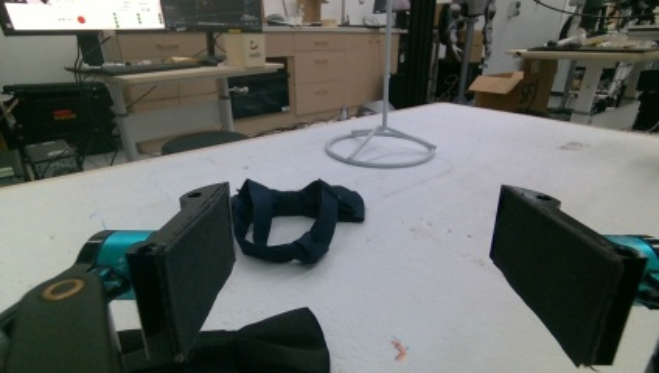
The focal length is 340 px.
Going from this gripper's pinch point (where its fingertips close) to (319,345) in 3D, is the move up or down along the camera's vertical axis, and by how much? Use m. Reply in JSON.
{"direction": "down", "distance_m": 0.065}

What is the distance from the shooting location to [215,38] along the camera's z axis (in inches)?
74.74

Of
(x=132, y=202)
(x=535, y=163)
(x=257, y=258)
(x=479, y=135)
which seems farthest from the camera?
(x=479, y=135)

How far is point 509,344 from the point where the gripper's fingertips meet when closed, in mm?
113

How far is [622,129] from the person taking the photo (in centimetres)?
217.3

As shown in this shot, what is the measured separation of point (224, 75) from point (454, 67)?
2.727 metres

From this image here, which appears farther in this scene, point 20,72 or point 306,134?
point 20,72

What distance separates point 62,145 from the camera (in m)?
1.504

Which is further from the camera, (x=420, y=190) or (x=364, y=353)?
(x=420, y=190)

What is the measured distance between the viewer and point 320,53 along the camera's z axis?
9.729ft

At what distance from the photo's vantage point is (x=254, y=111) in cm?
283.6

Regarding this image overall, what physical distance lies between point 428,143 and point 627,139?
300mm

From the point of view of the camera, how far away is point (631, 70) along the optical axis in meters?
2.254

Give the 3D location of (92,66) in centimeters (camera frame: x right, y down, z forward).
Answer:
(-103.7, -52.6, 146.2)

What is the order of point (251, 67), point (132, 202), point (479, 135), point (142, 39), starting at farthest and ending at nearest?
point (142, 39)
point (251, 67)
point (479, 135)
point (132, 202)

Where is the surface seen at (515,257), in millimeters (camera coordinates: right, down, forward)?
(51, 19, 92)

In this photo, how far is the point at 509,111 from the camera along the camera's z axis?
2.123 meters

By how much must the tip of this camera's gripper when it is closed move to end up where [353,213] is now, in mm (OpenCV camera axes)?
(9, 14, 155)

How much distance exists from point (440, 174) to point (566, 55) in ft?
5.971

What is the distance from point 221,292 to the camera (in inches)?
7.67

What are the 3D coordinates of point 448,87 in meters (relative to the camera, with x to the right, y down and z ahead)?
(1.234, -1.027, 3.502)

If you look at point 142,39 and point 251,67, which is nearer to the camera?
point 251,67

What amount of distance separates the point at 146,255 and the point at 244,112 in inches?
113.51

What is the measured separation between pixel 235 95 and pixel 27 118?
53.50 inches

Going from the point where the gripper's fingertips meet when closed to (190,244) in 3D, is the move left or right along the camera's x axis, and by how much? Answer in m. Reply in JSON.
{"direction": "left", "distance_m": 0.040}

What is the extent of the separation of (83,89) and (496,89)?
2683mm

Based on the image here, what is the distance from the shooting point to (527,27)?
3.330m
